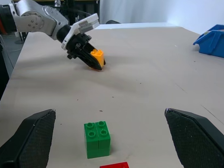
1. Wider than 4 centimetres? I mean the green cube at 95,139.
Nope
2. Figure out the length of the green cube at 95,139.
5 centimetres
3. Find the distance between the green cube at 95,139 and the camera.
19 centimetres
